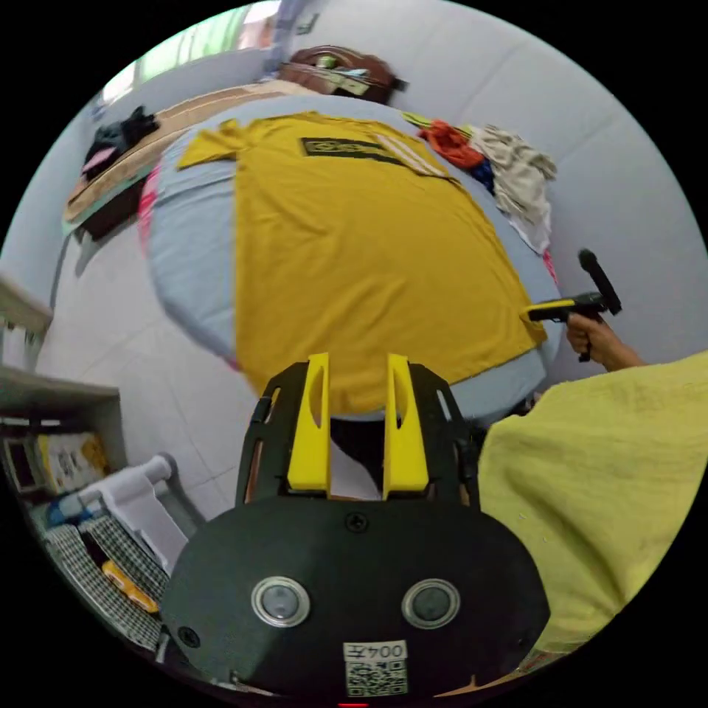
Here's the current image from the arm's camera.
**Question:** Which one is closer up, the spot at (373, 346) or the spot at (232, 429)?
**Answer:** The spot at (373, 346).

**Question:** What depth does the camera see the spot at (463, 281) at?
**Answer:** Around 0.405 m.

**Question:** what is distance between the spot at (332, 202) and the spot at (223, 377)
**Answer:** Around 1.106 m.

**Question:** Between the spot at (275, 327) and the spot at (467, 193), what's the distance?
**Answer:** Around 0.710 m.

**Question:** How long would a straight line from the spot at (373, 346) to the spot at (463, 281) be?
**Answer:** Around 0.276 m.

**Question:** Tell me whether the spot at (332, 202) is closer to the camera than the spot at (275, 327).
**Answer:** No.

